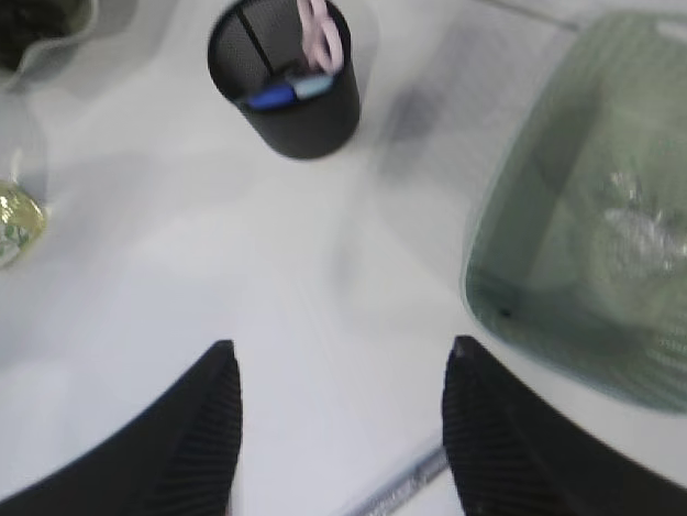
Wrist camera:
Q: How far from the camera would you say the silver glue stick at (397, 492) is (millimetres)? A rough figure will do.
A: 358 millimeters
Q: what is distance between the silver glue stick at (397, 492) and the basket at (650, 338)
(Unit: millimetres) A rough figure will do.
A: 190 millimeters
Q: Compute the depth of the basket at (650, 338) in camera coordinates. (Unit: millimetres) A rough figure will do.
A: 350 millimeters
